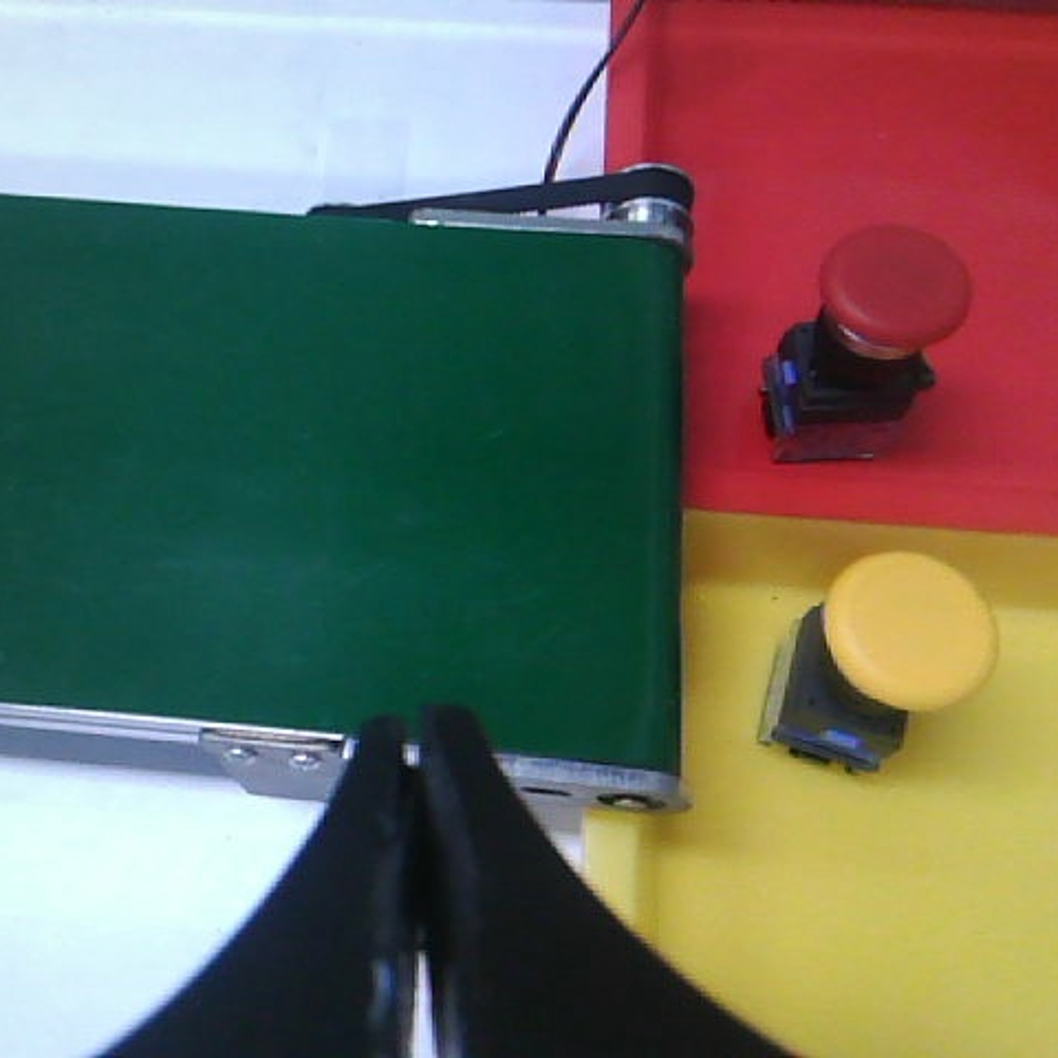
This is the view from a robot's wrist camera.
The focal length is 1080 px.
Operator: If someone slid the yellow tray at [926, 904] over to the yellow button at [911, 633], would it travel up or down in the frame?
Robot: Up
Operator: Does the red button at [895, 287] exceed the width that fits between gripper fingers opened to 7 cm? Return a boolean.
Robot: False
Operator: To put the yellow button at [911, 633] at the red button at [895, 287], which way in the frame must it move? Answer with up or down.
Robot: Up
